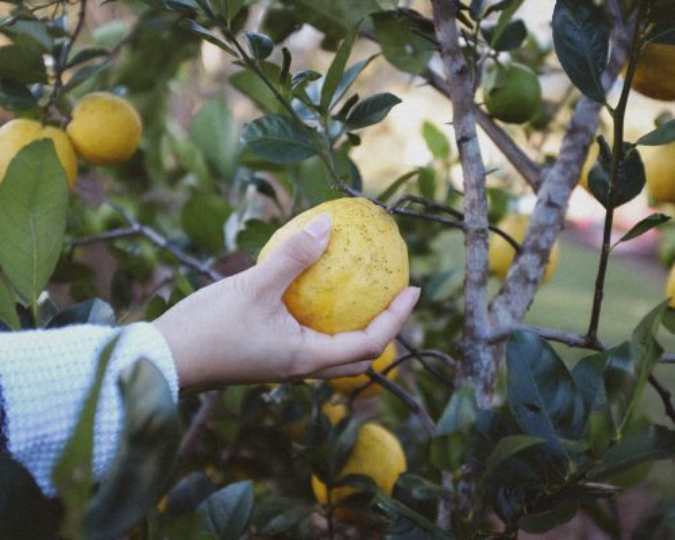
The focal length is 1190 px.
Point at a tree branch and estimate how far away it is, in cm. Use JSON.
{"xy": [555, 199], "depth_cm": 84.2}
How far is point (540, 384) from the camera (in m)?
0.668
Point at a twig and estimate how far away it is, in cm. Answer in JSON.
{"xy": [497, 138], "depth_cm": 89.5}
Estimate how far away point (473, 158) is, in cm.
74.7
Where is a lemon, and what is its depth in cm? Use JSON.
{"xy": [347, 267], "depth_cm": 70.8}
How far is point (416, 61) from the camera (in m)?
0.878
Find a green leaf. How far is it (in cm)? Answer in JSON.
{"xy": [81, 452], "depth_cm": 51.6}
